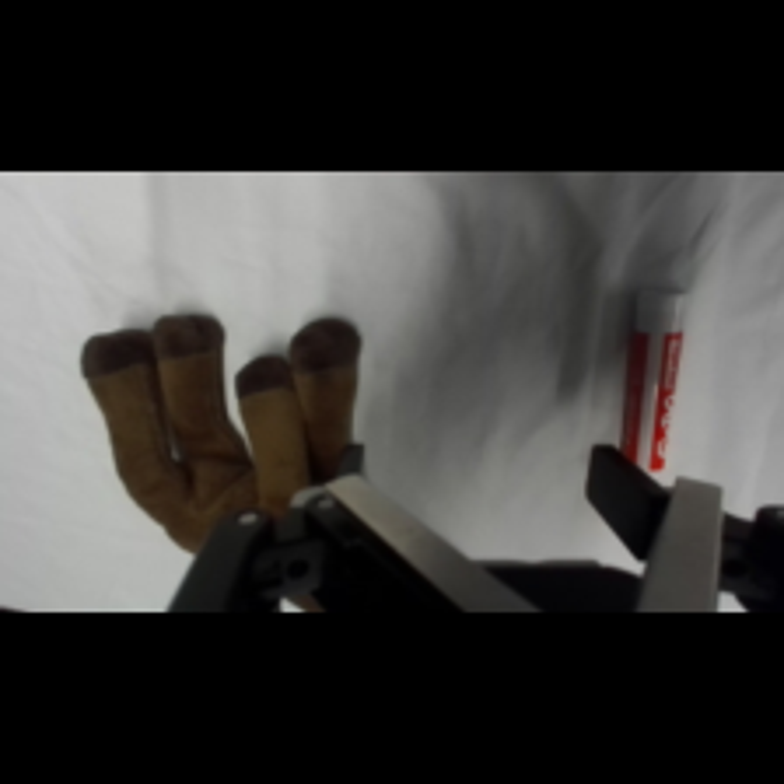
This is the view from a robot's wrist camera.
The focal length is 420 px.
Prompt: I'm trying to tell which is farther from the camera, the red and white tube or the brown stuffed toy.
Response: the brown stuffed toy

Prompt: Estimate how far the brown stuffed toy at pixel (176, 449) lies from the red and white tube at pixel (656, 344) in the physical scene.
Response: 239 millimetres

